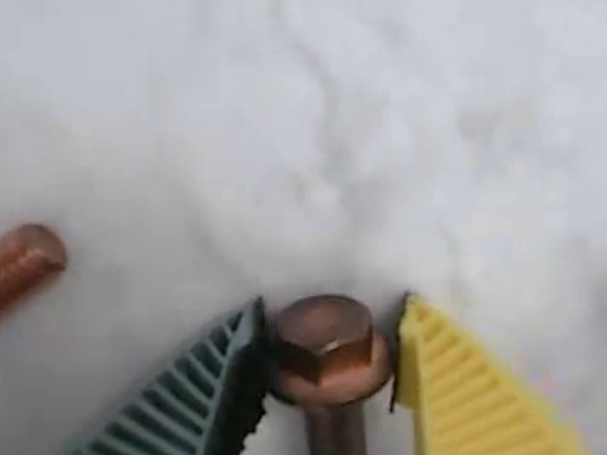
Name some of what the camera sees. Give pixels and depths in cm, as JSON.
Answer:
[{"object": "copper bolt", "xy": [327, 357], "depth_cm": 11.3}]

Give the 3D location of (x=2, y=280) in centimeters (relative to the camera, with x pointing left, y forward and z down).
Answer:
(5.4, 13.3, 0.9)

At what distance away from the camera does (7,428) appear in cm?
15.5

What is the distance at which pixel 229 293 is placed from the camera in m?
0.144

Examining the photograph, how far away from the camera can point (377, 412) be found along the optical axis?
14.5 centimetres

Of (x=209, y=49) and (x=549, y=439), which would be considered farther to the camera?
(x=209, y=49)

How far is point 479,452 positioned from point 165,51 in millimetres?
85

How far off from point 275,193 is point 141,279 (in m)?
0.031

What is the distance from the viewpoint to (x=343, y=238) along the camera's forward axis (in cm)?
14.0

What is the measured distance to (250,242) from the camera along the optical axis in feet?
0.461

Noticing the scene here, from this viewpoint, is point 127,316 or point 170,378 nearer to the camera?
point 170,378

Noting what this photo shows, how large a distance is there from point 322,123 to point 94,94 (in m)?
0.042

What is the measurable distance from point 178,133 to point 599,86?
0.252 feet

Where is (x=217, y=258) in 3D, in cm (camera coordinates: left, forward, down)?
(1.6, 14.1, 0.6)

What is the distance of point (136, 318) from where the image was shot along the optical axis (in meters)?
0.146

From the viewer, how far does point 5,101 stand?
134 millimetres

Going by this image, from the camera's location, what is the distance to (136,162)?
137 millimetres
